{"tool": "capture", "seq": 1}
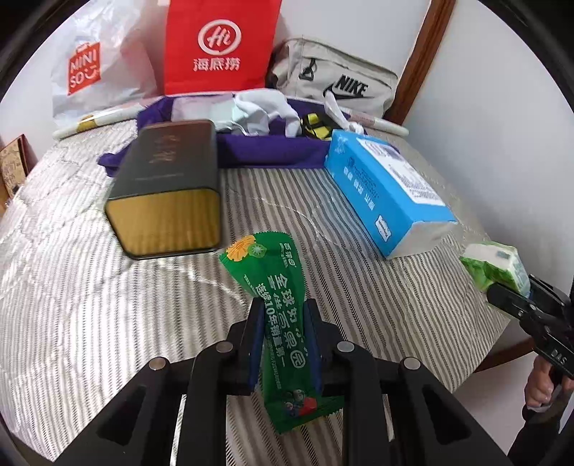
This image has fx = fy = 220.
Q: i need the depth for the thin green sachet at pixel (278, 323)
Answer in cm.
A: The camera is 11.7 centimetres from the thin green sachet at pixel (278, 323).
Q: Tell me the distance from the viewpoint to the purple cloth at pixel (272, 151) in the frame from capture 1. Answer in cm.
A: Around 23.5 centimetres.
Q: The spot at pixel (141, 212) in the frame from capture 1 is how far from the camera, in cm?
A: That's 11.6 centimetres.
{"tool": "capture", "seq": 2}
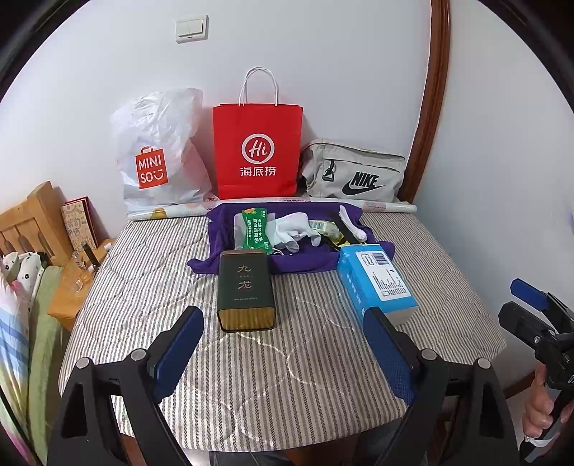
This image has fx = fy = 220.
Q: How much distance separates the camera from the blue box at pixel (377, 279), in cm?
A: It's about 33.4 centimetres away.
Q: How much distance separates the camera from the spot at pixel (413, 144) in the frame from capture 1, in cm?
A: I'd say 60.8 centimetres.
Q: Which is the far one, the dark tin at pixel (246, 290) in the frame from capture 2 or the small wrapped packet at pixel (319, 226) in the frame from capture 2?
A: The small wrapped packet is further.
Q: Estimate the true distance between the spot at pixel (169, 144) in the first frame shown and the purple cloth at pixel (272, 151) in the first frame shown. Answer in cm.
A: About 12.5 centimetres, straight-line.
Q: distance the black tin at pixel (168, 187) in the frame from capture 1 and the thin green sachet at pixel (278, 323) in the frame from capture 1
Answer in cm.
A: Best guess: 10.1 centimetres.
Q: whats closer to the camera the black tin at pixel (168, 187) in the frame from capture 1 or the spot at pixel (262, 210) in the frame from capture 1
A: Pretty sure it's the black tin at pixel (168, 187) in the frame from capture 1.
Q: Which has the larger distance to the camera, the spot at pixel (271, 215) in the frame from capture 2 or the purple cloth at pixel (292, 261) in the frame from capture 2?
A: The spot at pixel (271, 215) in the frame from capture 2 is further away.
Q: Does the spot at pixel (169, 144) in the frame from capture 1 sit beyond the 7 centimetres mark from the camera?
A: Yes
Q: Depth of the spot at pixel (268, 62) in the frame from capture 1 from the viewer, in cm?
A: 34.6 centimetres, roughly.
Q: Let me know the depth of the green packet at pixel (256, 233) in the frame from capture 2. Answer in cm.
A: That's 44.3 centimetres.
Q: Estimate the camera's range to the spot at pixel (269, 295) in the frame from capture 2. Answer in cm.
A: Its depth is about 29.9 centimetres.
